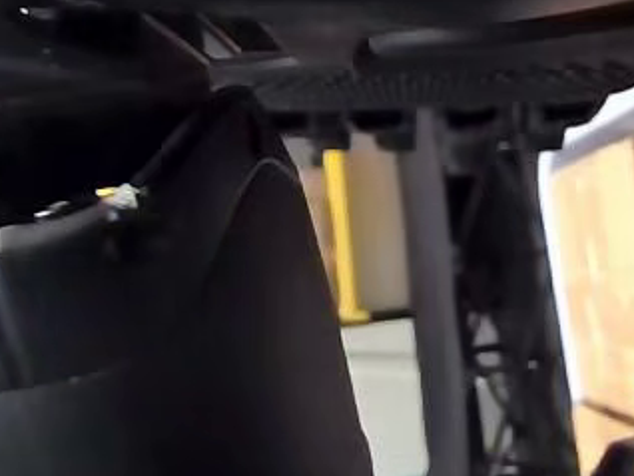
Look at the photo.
**How far away from the viewer does point (533, 98) sit, in cm?**
8.4 centimetres

**distance from camera to point (182, 279), in cm?**
6.2 centimetres

**Work out how much farther point (355, 451) lies from the camera than point (204, 313) does. Measure in cm.**
2.6 centimetres

**Point (230, 251): less than 4 centimetres from camera? (yes/no)**
No

**Please tell me the depth of point (266, 170) as seen from the camera. Measure in cm.**
7.6 centimetres

**What's the camera depth reading for point (611, 0), in cm?**
5.8 centimetres

